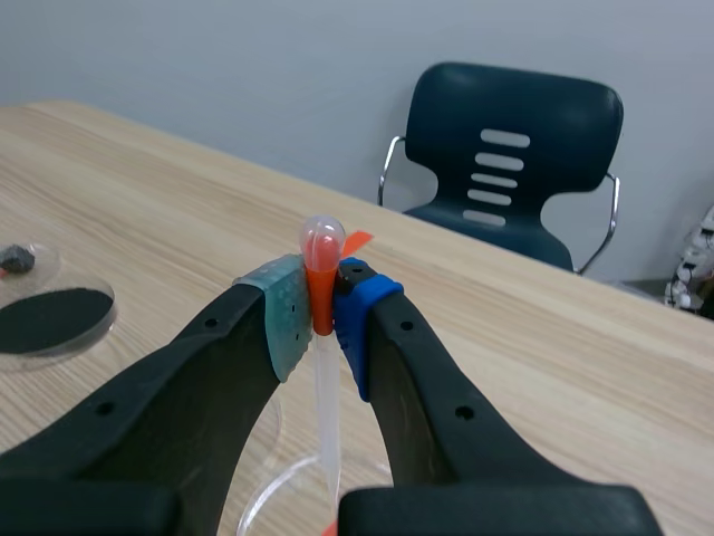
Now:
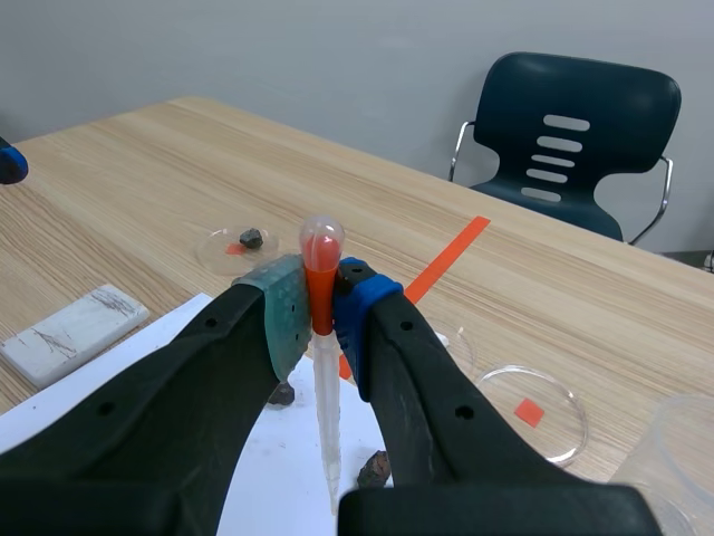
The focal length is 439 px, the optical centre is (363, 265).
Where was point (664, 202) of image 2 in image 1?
[612, 223]
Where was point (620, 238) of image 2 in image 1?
[570, 266]
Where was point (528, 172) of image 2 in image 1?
[469, 193]
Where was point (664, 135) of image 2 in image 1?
[608, 151]
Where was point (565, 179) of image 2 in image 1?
[508, 200]
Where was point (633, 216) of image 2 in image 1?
[582, 241]
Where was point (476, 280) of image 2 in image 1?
hidden
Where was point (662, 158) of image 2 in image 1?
[608, 175]
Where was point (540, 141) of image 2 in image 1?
[478, 158]
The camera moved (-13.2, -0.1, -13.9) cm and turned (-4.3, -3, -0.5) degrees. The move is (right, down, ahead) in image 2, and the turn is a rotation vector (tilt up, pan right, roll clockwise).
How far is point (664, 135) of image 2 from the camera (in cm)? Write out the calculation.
In image 1: (608, 151)
Lens distortion: small
With the camera's turn undone = (608, 151) rotated by (4.3, 3, 0.5) degrees = (646, 113)
Disparity in y = 113 - 135 = -22 px
Pixels from centre = 113 - 265 = -152 px
Depth = (focal length · move down - pixels from centre · move ahead) / disparity = (439 · (-0.1) - (-152) · (-13.9)) / (-22) = (-43.9 - 2112.8) / (-22) = -2156.7 / (-22) = 98.0 cm
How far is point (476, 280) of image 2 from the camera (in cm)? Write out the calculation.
In image 1: hidden, so can't triangulate
Estimated depth ≈ 48.2 cm
